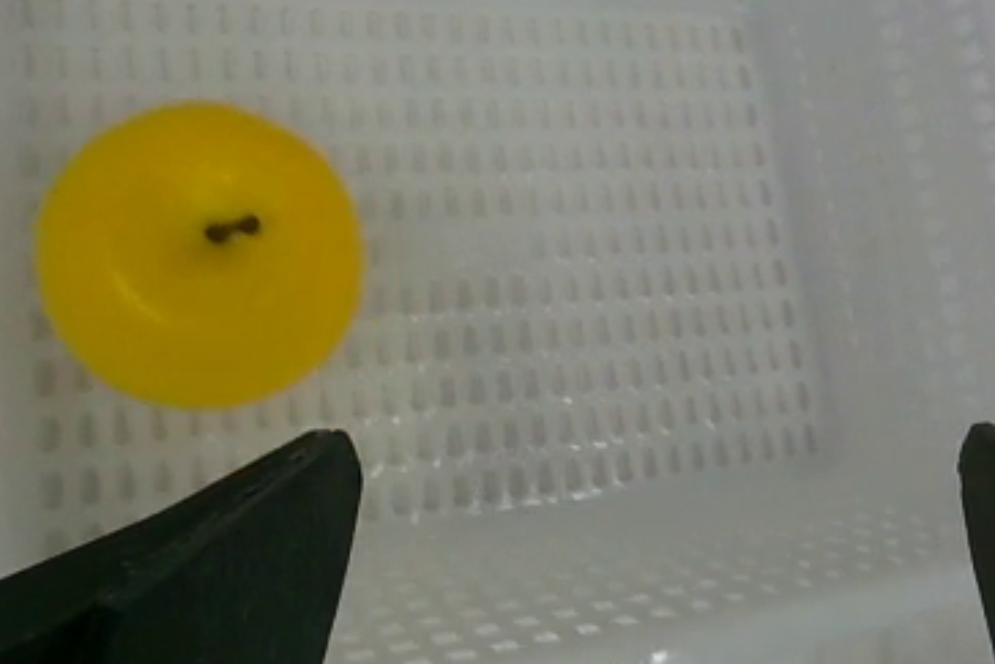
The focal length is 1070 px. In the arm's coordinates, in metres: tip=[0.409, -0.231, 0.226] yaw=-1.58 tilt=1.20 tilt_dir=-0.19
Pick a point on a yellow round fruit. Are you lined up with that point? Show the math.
Yellow round fruit: pixel (200, 233)
Going straight down, the gripper lands at: (380, 554)
Gap right in the image ~ -0.063 m
Gap up in the image ~ 0.067 m
Image right, in the arm's axes = (cos(yaw), sin(yaw)) = (cos(-1.58), sin(-1.58)) = (-0.009, -1.000)
Image up, in the arm's axes = (-sin(yaw), cos(yaw)) = (1.000, -0.009)
Move = gap right * image right + gap up * image up = -0.063 * (-0.009, -1.000) + 0.067 * (1.000, -0.009) = (0.068, 0.062) m
New position = tip + move = (0.409, -0.231) + (0.068, 0.062) = (0.477, -0.169) m
Distance to move = sqrt(0.068**2 + 0.062**2) = 0.092 m
Lined up (within 0.02 m)? 0.092 >= 0.02, so no
